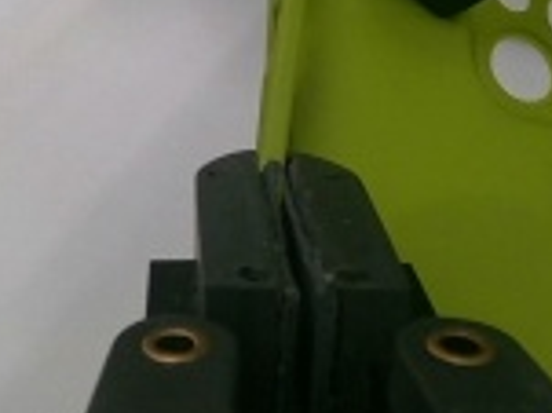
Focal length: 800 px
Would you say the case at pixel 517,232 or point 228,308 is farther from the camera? The case at pixel 517,232.
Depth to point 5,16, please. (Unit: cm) 35.6 cm.
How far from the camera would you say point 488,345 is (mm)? 74 mm.
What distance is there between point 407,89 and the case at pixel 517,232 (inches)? 1.0 in.
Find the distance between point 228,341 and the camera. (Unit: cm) 7.0 cm.
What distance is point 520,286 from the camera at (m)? 0.109 m.
